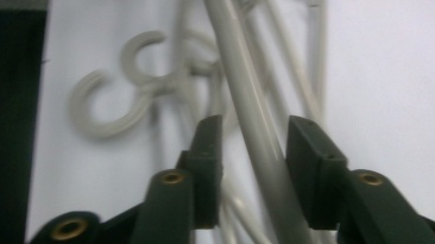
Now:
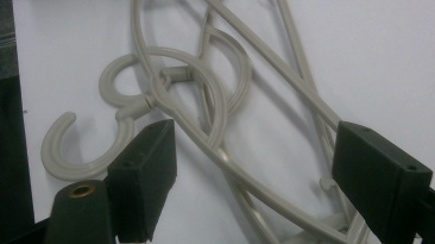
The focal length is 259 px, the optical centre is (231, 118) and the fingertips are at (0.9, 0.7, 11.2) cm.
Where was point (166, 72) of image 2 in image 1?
[191, 62]
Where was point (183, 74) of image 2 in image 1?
[206, 69]
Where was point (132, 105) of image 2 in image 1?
[149, 87]
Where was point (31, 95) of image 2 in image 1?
[57, 45]
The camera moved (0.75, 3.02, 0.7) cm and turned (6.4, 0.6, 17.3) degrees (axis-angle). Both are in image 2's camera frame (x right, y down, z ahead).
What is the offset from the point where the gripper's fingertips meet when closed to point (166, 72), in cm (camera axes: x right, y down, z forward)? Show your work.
Same point in image 1: (191, 62)
Lens distortion: small
Without the rotation = (191, 62) rotated by (-6.4, -0.6, -17.3) degrees = (179, 106)
Parallax in y = 106 - 72 = 34 px
Pixels from centre = 106 - 118 = -12 px
Depth = (focal length * move down - pixels from centre * move ahead) / parallax = (259 * 3.02 - (-12) * 0.7) / 34 = (782.18 - (-8.4)) / 34 = 790.58 / 34 = 23.3 cm
Right of the camera = (x - centre x) * depth / focal length = (166 - 231) * 23.3 / 259 = -5.8 cm
Down from the camera = (y - centre y) * depth / focal length = (72 - 118) * 23.3 / 259 = -4.1 cm
Offset = (right, down, depth) - fingertips = (-5.8, -4.1, 23.3) - (0.9, 0.7, 11.2) = (-6.7, -4.8, 12.1) cm
If I closed now, would that point be between the fingertips? no
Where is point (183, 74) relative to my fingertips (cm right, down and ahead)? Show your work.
Same point in image 1: (206, 69)
Lens distortion: small
Without the rotation = (206, 69) rotated by (-6.4, -0.6, -17.3) degrees = (195, 108)
Parallax in y = 108 - 74 = 34 px
Pixels from centre = 108 - 118 = -10 px
Depth = (focal length * move down - pixels from centre * move ahead) / parallax = (259 * 3.02 - (-10) * 0.7) / 34 = (782.18 - (-7)) / 34 = 789.18 / 34 = 23.2 cm
Right of the camera = (x - centre x) * depth / focal length = (183 - 231) * 23.2 / 259 = -4.3 cm
Down from the camera = (y - centre y) * depth / focal length = (74 - 118) * 23.2 / 259 = -3.9 cm
Offset = (right, down, depth) - fingertips = (-4.3, -3.9, 23.2) - (0.9, 0.7, 11.2) = (-5.2, -4.6, 12.0) cm
If I closed now, would that point be between the fingertips? no
